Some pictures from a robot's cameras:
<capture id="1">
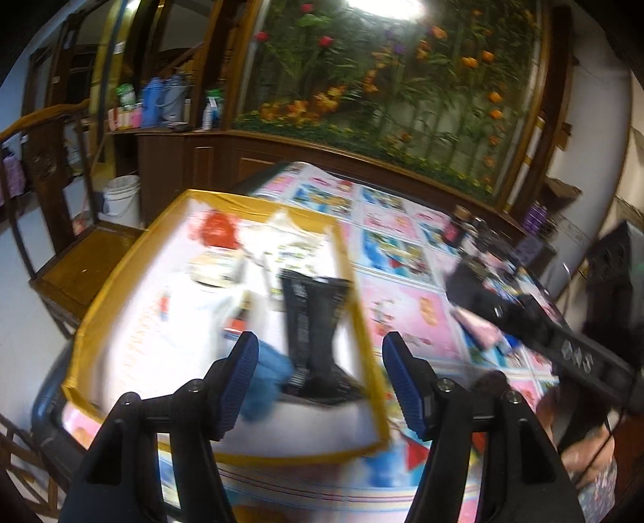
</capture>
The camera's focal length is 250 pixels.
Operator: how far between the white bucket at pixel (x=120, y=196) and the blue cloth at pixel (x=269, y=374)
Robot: approximately 1.850 meters
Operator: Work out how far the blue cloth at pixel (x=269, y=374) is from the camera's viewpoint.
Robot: approximately 0.152 meters
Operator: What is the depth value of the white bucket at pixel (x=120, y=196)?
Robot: approximately 1.251 meters
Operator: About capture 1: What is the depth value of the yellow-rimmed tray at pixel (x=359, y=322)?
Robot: approximately 0.222 meters
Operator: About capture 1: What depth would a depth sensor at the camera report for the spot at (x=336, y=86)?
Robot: approximately 1.092 meters
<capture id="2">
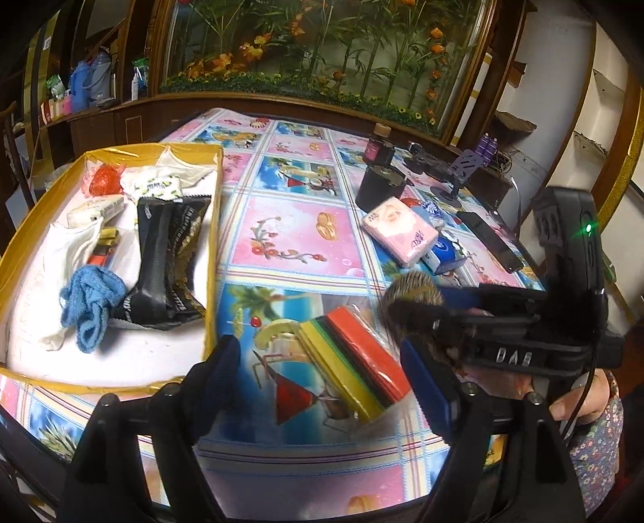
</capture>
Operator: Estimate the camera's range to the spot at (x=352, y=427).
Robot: approximately 0.139 meters
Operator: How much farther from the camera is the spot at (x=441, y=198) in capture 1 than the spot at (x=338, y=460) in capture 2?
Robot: 1.192 meters
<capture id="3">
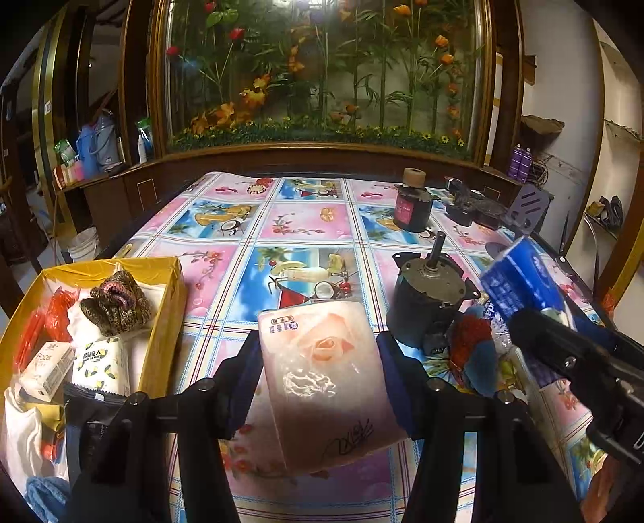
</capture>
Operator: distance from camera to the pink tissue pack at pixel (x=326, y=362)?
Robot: approximately 0.100 meters
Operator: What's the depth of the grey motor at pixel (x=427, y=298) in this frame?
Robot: approximately 0.162 meters
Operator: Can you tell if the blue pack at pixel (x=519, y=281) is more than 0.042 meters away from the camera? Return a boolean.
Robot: true
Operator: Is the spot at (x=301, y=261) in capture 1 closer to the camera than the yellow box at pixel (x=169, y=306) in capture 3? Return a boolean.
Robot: false
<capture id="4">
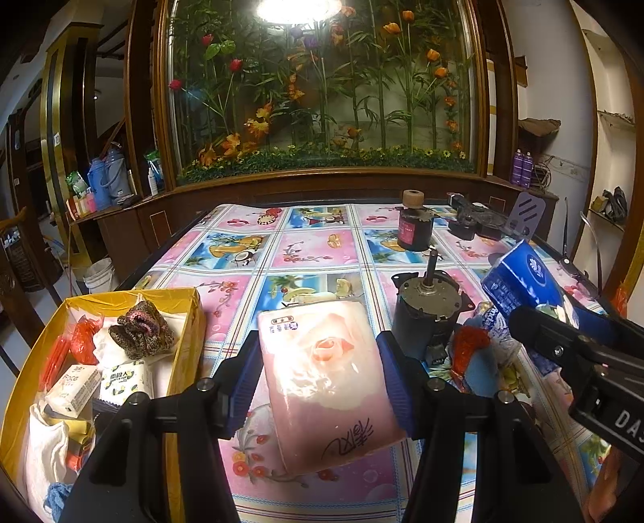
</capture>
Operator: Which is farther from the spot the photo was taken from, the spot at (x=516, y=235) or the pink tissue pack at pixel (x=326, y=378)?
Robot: the spot at (x=516, y=235)
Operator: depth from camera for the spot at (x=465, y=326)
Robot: approximately 0.185 meters
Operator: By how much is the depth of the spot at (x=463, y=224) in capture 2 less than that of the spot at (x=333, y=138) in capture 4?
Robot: 0.765 meters
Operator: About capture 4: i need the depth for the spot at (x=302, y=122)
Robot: approximately 1.116 meters
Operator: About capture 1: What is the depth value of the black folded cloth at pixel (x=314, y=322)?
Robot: approximately 0.193 meters
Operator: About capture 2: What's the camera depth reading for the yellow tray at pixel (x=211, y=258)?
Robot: approximately 0.158 meters
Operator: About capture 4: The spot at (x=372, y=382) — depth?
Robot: approximately 0.096 meters
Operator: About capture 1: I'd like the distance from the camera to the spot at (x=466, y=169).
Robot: approximately 1.286 meters
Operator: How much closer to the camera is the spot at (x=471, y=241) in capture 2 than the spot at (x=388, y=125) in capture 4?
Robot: 0.765 meters
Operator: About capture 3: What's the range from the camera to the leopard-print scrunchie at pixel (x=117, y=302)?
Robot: approximately 0.144 meters
